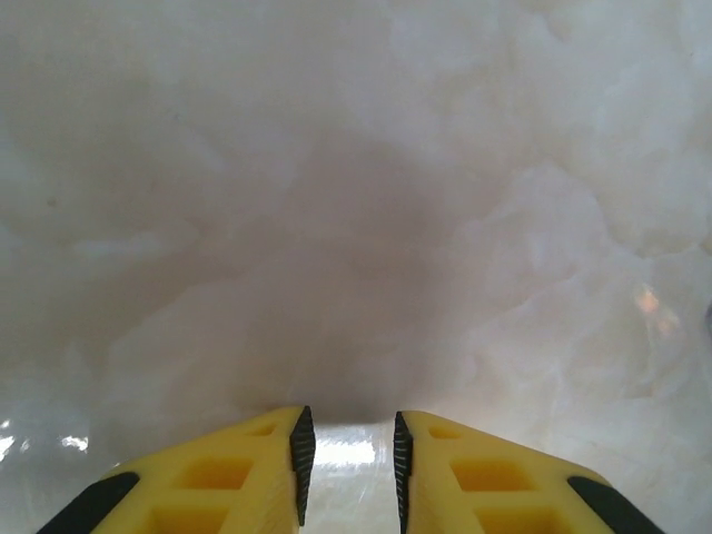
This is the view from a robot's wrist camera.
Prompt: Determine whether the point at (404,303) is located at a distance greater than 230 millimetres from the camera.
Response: no

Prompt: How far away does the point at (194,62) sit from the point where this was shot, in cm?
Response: 7.2

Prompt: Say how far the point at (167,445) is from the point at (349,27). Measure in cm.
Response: 8.6

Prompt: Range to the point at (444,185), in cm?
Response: 9.1

